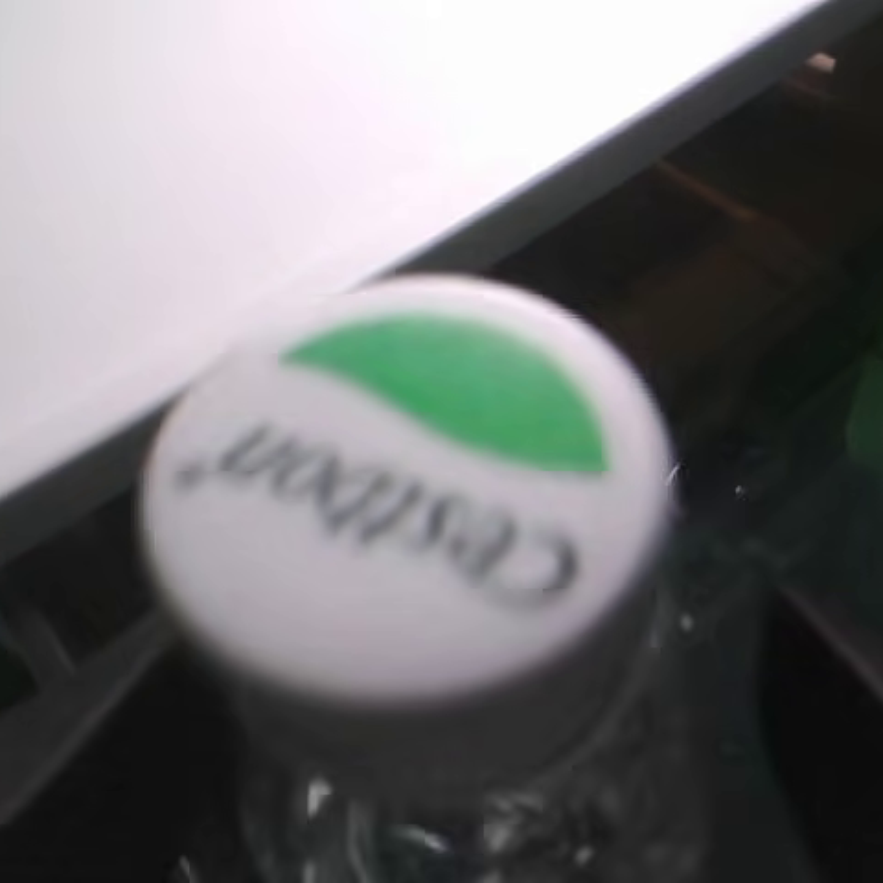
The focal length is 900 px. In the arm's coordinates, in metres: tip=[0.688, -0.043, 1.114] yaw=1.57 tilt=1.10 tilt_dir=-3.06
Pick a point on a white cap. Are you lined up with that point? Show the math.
White cap: at (326, 482)
Spot straight below the gripper: (500, 649)
Offset right in the picture ≈ -0.007 m
Offset up in the picture ≈ -0.010 m, ignoring height (the point only appears above the landing spot because of the viewpoint)
Picture right, in the arm's axes = (cos(yaw), sin(yaw)) = (cos(1.57), sin(1.57)) = (0.001, 1.000)
Picture up, in the arm's axes = (-sin(yaw), cos(yaw)) = (-1.000, 0.001)
Move = offset right × picture right + offset up × picture up = -0.007 × (0.001, 1.000) + (-0.010) × (-1.000, 0.001) = (0.010, -0.007) m
Goal = tip + move = (0.688, -0.043) + (0.010, -0.007) = (0.698, -0.050) m
Distance to move = √(0.010² + (-0.007)²) = 0.012 m
Lined up (within 0.02 m)? 0.012 < 0.02, so yes
